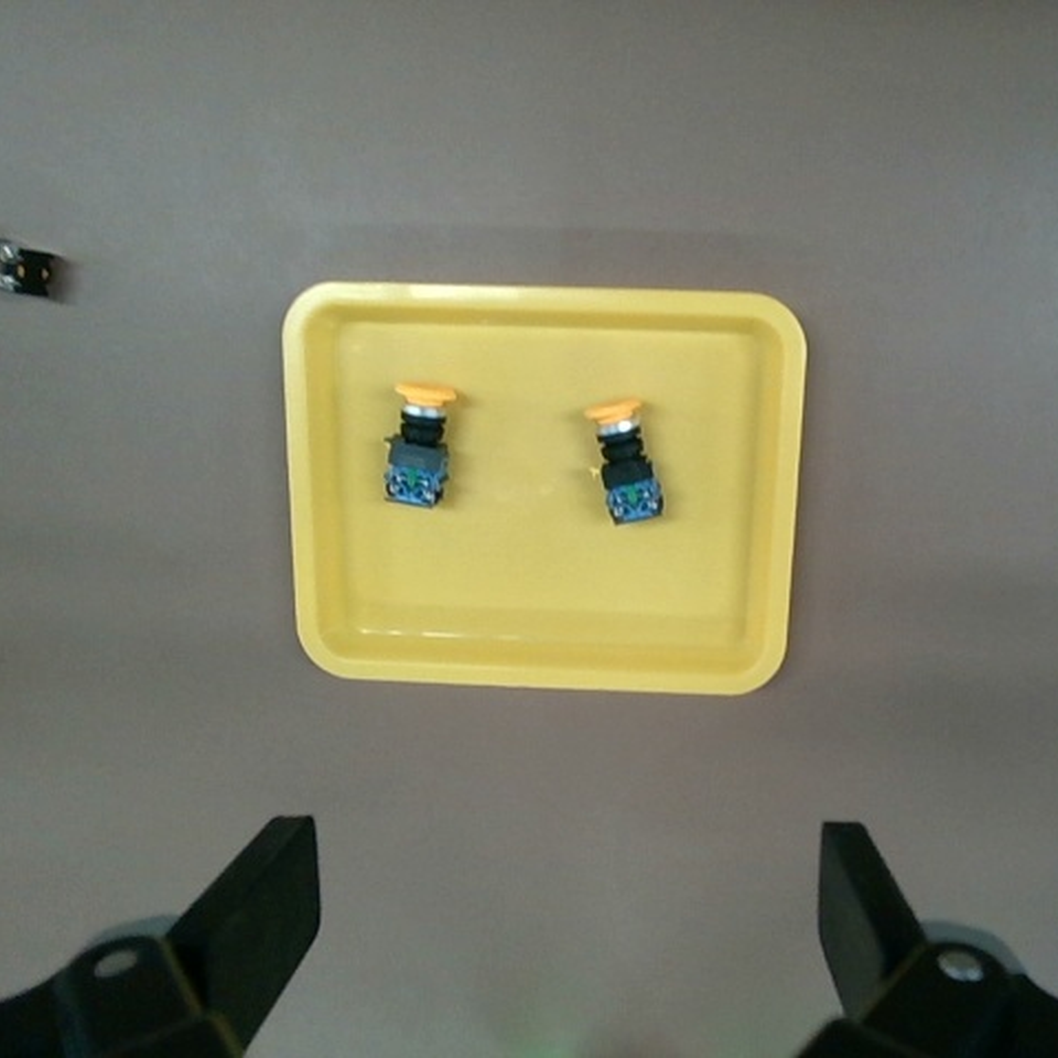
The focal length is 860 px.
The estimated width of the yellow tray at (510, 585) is 33.1 centimetres.
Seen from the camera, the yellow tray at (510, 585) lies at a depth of 59.9 centimetres.
